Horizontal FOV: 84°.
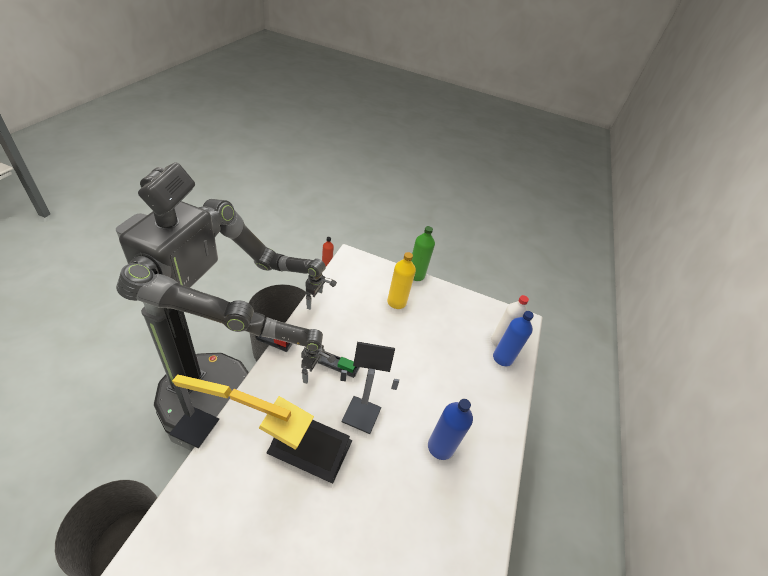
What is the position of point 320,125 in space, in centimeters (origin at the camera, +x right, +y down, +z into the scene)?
(-78.9, -201.9, 532.3)

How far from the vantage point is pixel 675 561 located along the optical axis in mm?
1992

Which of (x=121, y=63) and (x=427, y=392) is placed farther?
(x=121, y=63)

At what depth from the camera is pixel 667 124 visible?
13.837ft

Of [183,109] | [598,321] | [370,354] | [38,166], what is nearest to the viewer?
[370,354]

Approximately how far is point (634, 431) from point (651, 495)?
1.580 feet

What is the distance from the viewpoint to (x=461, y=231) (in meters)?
4.230

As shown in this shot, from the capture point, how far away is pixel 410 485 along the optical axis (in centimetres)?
163.5

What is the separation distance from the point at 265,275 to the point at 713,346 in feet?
9.760

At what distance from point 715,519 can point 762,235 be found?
4.712 ft

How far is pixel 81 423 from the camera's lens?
2440 mm

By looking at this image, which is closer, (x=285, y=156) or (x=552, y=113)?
(x=285, y=156)

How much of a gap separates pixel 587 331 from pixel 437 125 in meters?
3.558

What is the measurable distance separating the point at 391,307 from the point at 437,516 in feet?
3.324

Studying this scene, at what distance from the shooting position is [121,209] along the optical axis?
3.730 meters

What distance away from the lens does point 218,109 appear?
5.226 meters

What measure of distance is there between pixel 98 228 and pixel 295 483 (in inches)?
120.52

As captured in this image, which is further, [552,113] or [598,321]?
[552,113]

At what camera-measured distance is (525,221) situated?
4.516 m

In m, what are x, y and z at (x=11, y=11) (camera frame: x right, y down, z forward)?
(-3.396, -2.521, 3.907)

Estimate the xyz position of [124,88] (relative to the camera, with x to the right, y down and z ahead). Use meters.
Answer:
(-3.177, -2.442, 5.246)

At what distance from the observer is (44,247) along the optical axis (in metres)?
3.304

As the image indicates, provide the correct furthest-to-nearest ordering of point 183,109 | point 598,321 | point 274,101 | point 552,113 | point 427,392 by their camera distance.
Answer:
point 552,113 > point 274,101 > point 183,109 > point 598,321 > point 427,392
